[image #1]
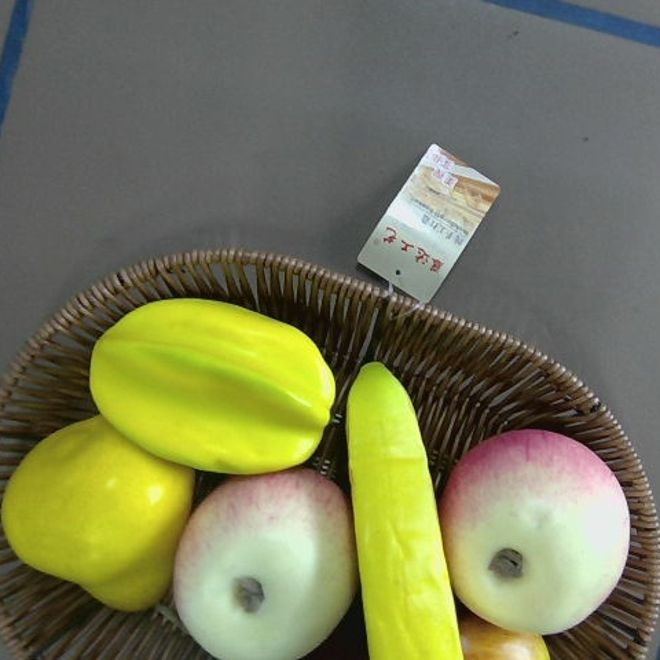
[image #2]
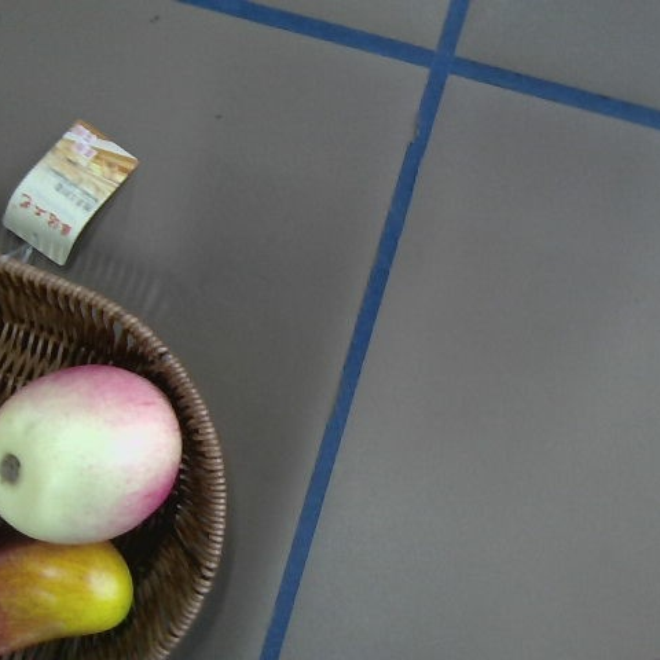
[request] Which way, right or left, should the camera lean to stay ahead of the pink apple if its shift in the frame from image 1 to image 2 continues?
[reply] left
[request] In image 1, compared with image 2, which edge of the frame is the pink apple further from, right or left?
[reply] left
